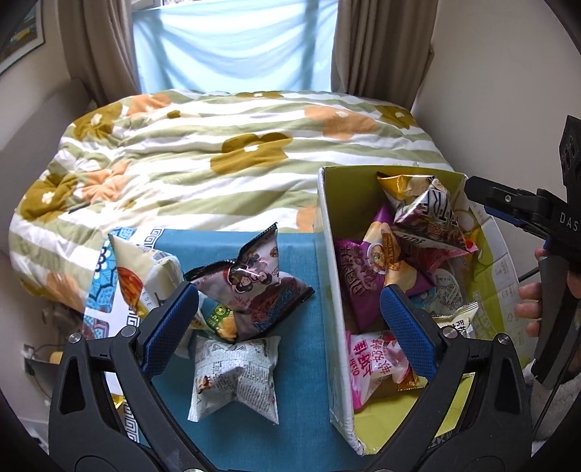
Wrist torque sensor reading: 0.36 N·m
> So is the pink sweet packet at x=374, y=363 further from the camera than 300 mm, would you say? Return a boolean.
False
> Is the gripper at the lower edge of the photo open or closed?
The gripper is open.
> The snack bag at x=142, y=276 is how far from the camera? Roughly is fine.
198 mm.
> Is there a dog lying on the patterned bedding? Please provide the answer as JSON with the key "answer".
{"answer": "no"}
> How much extra depth does the surface at x=204, y=198 have over the surface at x=329, y=171? Roughly is fine.
365 mm.
> What's the depth to the purple crisp bag at x=367, y=276? Roughly is fine.
238 mm.
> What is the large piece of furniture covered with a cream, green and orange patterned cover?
A bed
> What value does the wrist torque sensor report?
0.36 N·m
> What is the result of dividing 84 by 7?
The result of dividing 84 by 7 is 12.
